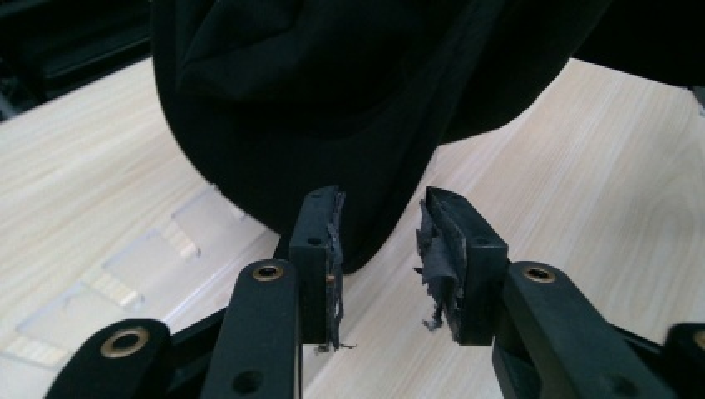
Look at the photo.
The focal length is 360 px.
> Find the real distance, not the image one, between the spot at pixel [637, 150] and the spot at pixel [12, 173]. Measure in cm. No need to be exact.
Estimated: 57 cm.
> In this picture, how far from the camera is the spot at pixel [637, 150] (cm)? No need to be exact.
It's about 33 cm away.
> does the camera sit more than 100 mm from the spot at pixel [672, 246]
Yes
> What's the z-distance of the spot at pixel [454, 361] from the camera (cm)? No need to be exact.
That's 21 cm.
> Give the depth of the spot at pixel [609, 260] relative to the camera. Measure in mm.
Estimated at 253 mm.
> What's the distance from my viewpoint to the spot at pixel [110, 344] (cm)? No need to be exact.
It's about 6 cm away.
